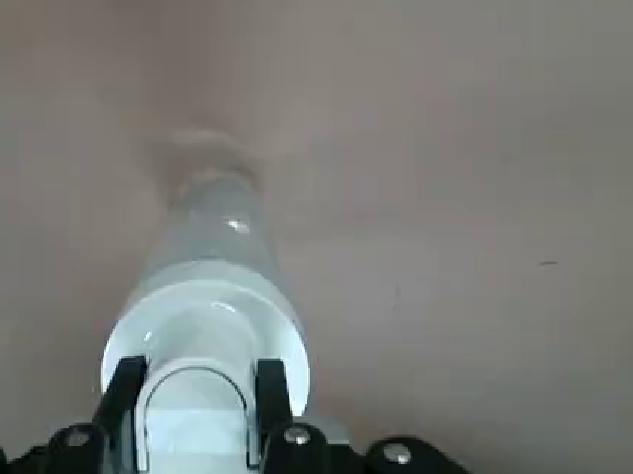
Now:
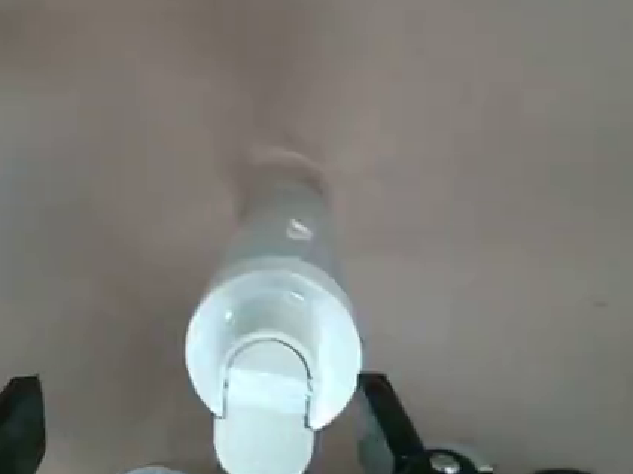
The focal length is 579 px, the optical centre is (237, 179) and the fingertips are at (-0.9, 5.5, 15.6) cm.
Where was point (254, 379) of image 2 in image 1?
[179, 420]
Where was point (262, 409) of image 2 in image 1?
[192, 454]
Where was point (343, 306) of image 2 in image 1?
[280, 310]
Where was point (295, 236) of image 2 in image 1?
[222, 233]
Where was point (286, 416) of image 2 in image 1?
[222, 458]
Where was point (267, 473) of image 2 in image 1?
out of view
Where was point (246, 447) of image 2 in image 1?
out of view
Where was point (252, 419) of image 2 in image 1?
[181, 469]
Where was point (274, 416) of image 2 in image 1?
[207, 460]
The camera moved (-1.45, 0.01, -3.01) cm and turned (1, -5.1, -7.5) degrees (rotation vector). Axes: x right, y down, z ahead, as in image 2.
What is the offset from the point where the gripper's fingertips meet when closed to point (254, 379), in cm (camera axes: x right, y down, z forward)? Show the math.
In image 1: (179, 420)
Lens distortion: small
Corrected for the turn = (179, 420) rotated by (-1, 5.1, 7.5) degrees = (199, 424)
Shift in x = 199 - 254 = -55 px
Pixels from centre = 199 - 237 = -38 px
Depth = (focal length * move right - pixels from centre * move ahead) / shift = (579 * (-1.45) - (-38) * (-3.01)) / (-55) = (-839.55 - 114.38) / (-55) = -953.93 / (-55) = 17.3 cm
Right of the camera = (x - centre x) * depth / focal length = (254 - 237) * 17.3 / 579 = 0.5 cm
Down from the camera = (y - centre y) * depth / focal length = (379 - 179) * 17.3 / 579 = 6.0 cm
Offset = (right, down, depth) - fingertips = (0.5, 6.0, 17.3) - (-0.9, 5.5, 15.6) = (1.4, 0.5, 1.7) cm
Is that point where the fingertips would close? no
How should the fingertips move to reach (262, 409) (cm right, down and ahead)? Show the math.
In image 1: (192, 454)
Lens distortion: small
Corrected for the turn = (192, 454) rotated by (-1, 5.1, 7.5) degrees = (207, 460)
Shift in x = 207 - 262 = -55 px
Pixels from centre = 207 - 237 = -30 px
Depth = (focal length * move right - pixels from centre * move ahead) / shift = (579 * (-1.45) - (-30) * (-3.01)) / (-55) = (-839.55 - 90.3) / (-55) = -929.85 / (-55) = 16.9 cm
Right of the camera = (x - centre x) * depth / focal length = (262 - 237) * 16.9 / 579 = 0.7 cm
Down from the camera = (y - centre y) * depth / focal length = (409 - 179) * 16.9 / 579 = 6.7 cm
Offset = (right, down, depth) - fingertips = (0.7, 6.7, 16.9) - (-0.9, 5.5, 15.6) = (1.6, 1.2, 1.3) cm
Is that point where the fingertips would close? maybe
